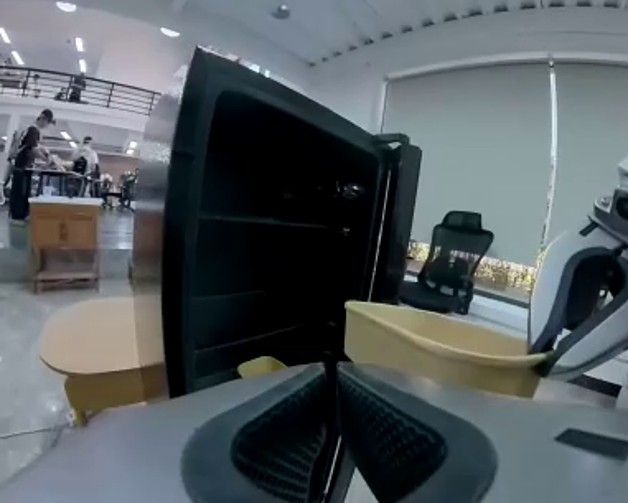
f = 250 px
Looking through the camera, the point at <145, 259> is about 31 centimetres away.
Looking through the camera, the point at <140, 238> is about 35 centimetres away.
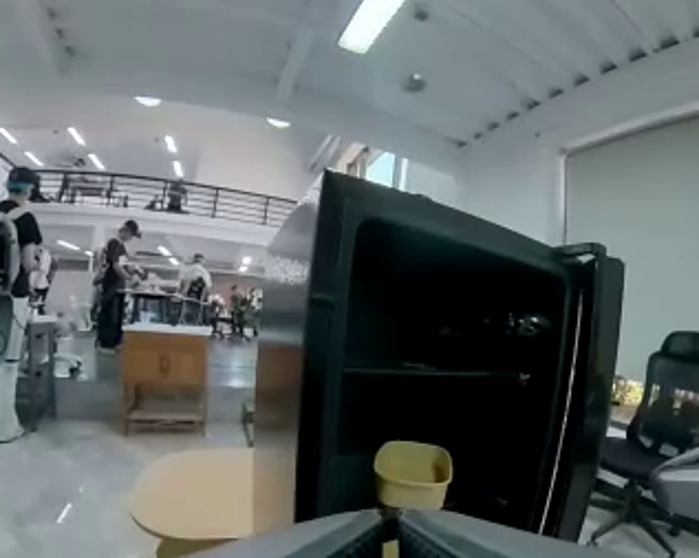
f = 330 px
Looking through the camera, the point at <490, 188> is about 276 centimetres away.
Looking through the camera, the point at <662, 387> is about 117 centimetres away.
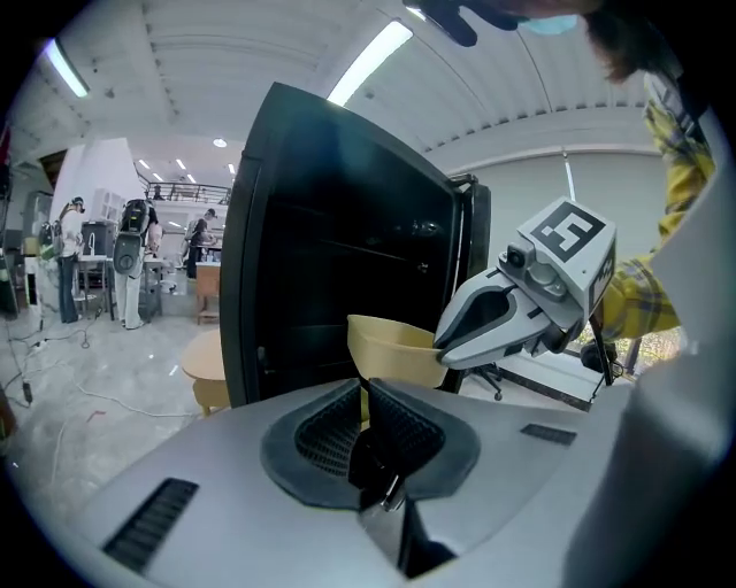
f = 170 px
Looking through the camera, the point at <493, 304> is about 16 centimetres away.
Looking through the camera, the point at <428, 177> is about 24 centimetres away.
